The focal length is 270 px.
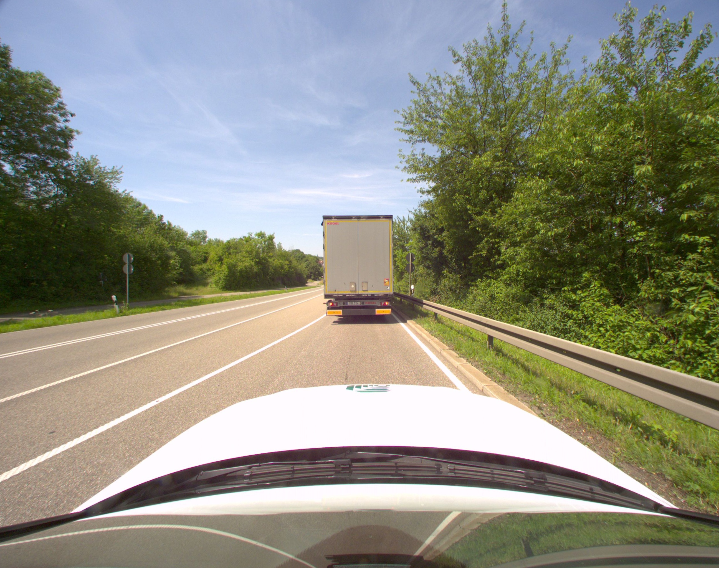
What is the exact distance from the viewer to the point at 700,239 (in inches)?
176

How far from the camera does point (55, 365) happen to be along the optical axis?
519cm

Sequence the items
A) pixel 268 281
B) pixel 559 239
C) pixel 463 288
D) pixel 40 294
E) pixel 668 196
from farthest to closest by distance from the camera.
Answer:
pixel 268 281, pixel 40 294, pixel 463 288, pixel 559 239, pixel 668 196

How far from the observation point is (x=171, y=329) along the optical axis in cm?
920

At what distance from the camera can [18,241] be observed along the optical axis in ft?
53.9

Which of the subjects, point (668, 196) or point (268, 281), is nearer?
point (668, 196)

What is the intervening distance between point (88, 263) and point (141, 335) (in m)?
21.1

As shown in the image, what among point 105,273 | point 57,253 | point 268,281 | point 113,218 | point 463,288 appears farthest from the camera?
point 268,281

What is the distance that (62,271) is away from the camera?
2010 cm

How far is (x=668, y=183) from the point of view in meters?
4.95

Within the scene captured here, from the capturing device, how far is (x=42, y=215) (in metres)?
17.8

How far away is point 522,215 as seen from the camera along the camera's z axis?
832 centimetres

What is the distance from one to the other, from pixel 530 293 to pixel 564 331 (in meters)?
2.44

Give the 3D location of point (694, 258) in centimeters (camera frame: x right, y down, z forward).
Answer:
(538, -38, 438)

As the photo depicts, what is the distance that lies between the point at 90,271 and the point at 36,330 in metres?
15.0

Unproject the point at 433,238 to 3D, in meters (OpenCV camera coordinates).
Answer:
(4.14, -2.55, 16.03)

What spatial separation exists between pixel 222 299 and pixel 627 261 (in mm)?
29371

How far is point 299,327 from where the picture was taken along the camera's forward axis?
369 inches

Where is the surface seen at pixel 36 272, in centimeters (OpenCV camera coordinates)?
(-2086, -64, 1710)

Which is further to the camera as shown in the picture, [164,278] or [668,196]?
[164,278]

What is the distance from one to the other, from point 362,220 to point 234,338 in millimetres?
5690

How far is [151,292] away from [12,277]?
1307cm

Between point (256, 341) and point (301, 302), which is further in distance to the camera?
point (301, 302)
